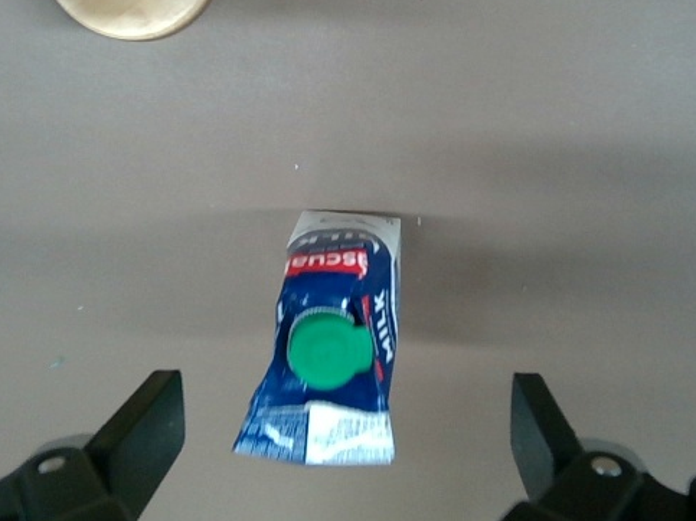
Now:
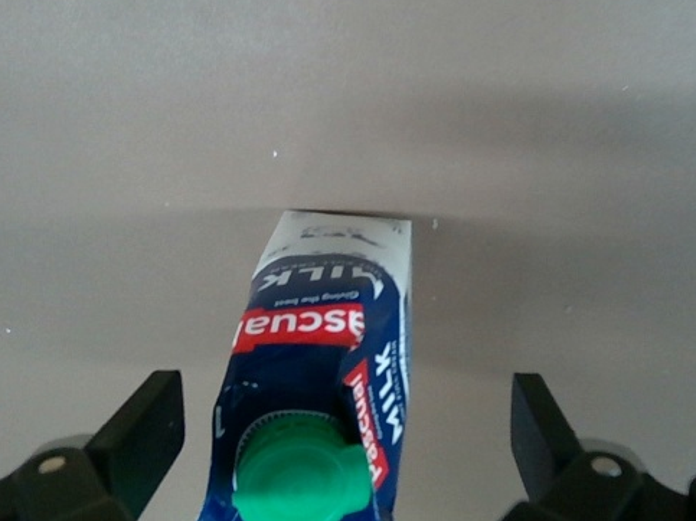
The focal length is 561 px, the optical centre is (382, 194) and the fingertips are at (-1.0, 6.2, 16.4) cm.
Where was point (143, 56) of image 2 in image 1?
[198, 93]
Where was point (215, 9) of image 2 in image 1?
[253, 58]
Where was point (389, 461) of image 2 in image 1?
[384, 372]
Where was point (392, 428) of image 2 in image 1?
[386, 351]
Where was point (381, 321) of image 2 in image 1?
[377, 268]
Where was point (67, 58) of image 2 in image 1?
[139, 94]
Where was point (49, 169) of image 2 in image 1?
[121, 179]
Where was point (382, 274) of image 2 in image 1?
[379, 242]
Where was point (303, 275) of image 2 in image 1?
[326, 238]
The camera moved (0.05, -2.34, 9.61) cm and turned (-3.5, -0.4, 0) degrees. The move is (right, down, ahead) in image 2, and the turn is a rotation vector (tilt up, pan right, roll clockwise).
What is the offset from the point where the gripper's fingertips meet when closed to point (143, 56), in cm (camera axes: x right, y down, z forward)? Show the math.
In image 1: (198, 93)
Lens distortion: small
Corrected for the turn = (198, 93) rotated by (3.5, 0.4, 0) degrees = (200, 57)
Shift in x = 200 − 143 = 57 px
Pixels from centre = 200 − 382 = -182 px
Depth = (focal length × move right − pixels from centre × move ahead) / shift = (561 × 0.05 − (-182) × 9.61) / 57 = (28.05 − (-1749.02)) / 57 = 1777.07 / 57 = 31.2 cm
Right of the camera ≈ -13.4 cm
Down from the camera ≈ -7.8 cm
From the fingertips = (right, down, depth) − fingertips = (-13.4, -7.8, 31.2) − (-1.0, 6.2, 16.4) = (-12.4, -14.0, 14.8) cm
Would the fingertips close on that exact spot? no
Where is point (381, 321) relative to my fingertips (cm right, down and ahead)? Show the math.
In image 1: (377, 268)
Lens distortion: small
Corrected for the turn = (377, 268) rotated by (3.5, 0.4, 0) degrees = (381, 233)
Shift in y = 233 − 321 = -88 px
Pixels from centre = 233 − 194 = 39 px
Depth = (focal length × move down − pixels from centre × move ahead) / shift = (561 × (-2.34) − 39 × 9.61) / (-88) = (-1312.74 − 374.79) / (-88) = -1687.53 / (-88) = 19.2 cm
Right of the camera = (x − centre x) × depth / focal length = (381 − 382) × 19.2 / 561 = 0.0 cm
Down from the camera = (y − centre y) × depth / focal length = (321 − 194) × 19.2 / 561 = 4.3 cm
From the fingertips = (right, down, depth) − fingertips = (0.0, 4.3, 19.2) − (-1.0, 6.2, 16.4) = (1.0, -1.9, 2.8) cm
Would the fingertips close on that exact spot? no
